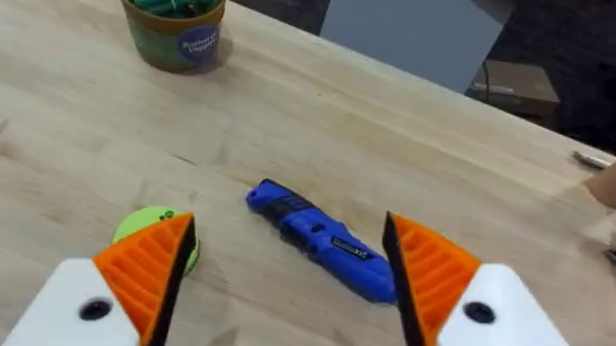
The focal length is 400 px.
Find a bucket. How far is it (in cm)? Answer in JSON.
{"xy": [177, 42], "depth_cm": 53.3}
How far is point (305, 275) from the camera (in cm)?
47.1
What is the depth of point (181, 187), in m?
0.50
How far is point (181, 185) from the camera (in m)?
0.50
